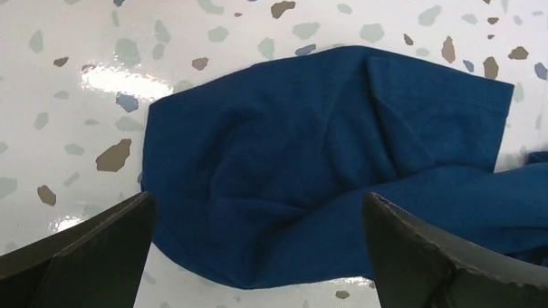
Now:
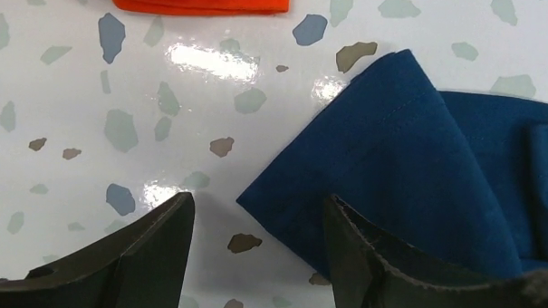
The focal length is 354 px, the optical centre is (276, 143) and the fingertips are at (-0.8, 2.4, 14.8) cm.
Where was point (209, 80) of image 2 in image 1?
[190, 20]
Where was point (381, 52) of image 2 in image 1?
[298, 8]
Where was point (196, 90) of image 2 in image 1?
[181, 26]
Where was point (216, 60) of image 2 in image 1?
[194, 7]
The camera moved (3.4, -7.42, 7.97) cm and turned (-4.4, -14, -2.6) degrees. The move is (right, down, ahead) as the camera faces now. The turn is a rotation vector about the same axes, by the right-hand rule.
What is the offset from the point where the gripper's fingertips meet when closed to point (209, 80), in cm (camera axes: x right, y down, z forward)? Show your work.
Match in image 1: (190, 20)
Lens distortion: small
With the camera's turn undone = (190, 20) rotated by (4.4, 14, 2.6) degrees = (283, -10)
Shift in y = -10 - 80 = -90 px
Pixels from centre = -10 - 143 = -153 px
Depth = (focal length * move down - pixels from centre * move ahead) / shift = (354 * (-7.42) - (-153) * 7.97) / (-90) = (-2626.68 - (-1219.41)) / (-90) = -1407.27 / (-90) = 15.6 cm
Right of the camera = (x - centre x) * depth / focal length = (209 - 276) * 15.6 / 354 = -3.0 cm
Down from the camera = (y - centre y) * depth / focal length = (80 - 143) * 15.6 / 354 = -2.8 cm
Offset = (right, down, depth) - fingertips = (-3.0, -2.8, 15.6) - (-0.8, 2.4, 14.8) = (-2.2, -5.2, 0.8) cm
Between the fingers? no
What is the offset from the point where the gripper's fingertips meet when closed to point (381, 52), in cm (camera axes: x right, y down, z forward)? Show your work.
Match in image 1: (298, 8)
Lens distortion: small
With the camera's turn undone = (298, 8) rotated by (4.4, 14, 2.6) degrees = (398, -29)
Shift in y = -29 - 52 = -81 px
Pixels from centre = -29 - 143 = -172 px
Depth = (focal length * move down - pixels from centre * move ahead) / shift = (354 * (-7.42) - (-172) * 7.97) / (-81) = (-2626.68 - (-1370.84)) / (-81) = -1255.84 / (-81) = 15.5 cm
Right of the camera = (x - centre x) * depth / focal length = (381 - 276) * 15.5 / 354 = 4.6 cm
Down from the camera = (y - centre y) * depth / focal length = (52 - 143) * 15.5 / 354 = -4.0 cm
Offset = (right, down, depth) - fingertips = (4.6, -4.0, 15.5) - (-0.8, 2.4, 14.8) = (5.4, -6.4, 0.7) cm
Between the fingers? no
